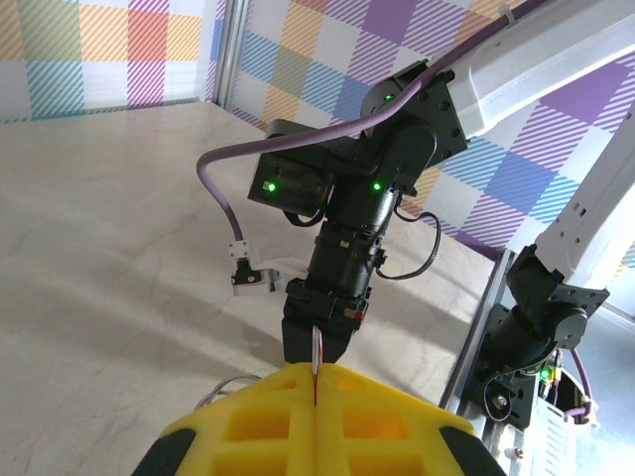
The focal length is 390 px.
please estimate depth for the point at (74, 394)
Use cm.
=> 30.3 centimeters
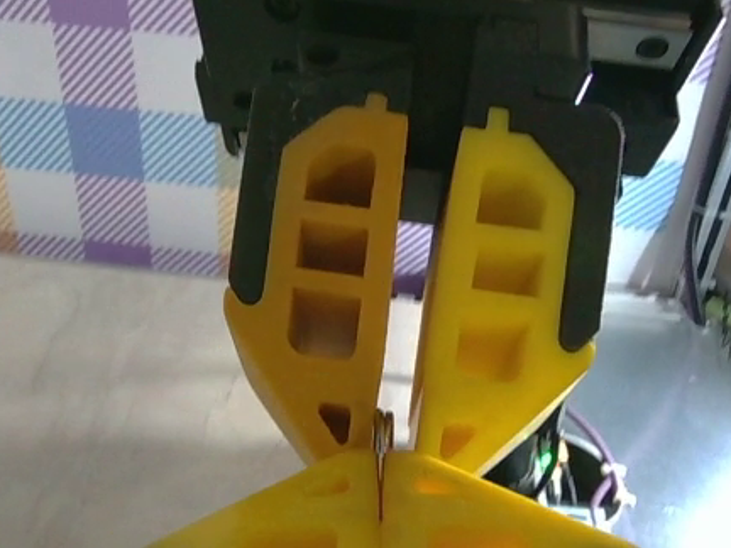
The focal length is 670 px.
please estimate depth for the point at (691, 401)
Use cm.
=> 62.6 centimeters
